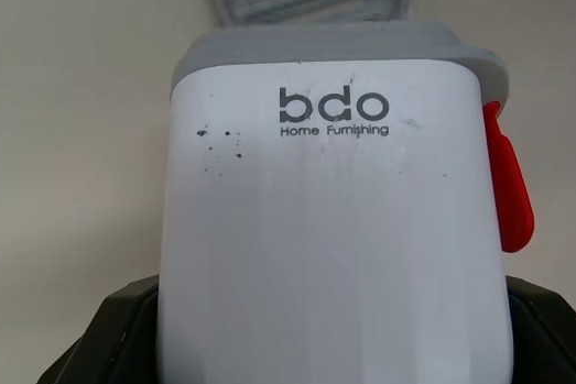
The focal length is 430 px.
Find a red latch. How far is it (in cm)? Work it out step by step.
Pixel: (515, 215)
Opposite edges: (499, 103), (520, 248)
Size in pixels = sqrt((520 - 499)**2 + (248 - 103)**2) = 147 px
Physical size ~ 3.1 cm
Depth = focal length * physical size / size in pixels = 430 * 3.1 / 147 = 9.1 cm
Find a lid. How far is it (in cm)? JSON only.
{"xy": [236, 51], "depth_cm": 8.0}
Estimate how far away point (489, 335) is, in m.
0.069
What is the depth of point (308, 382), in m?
0.063
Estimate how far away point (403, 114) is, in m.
0.075
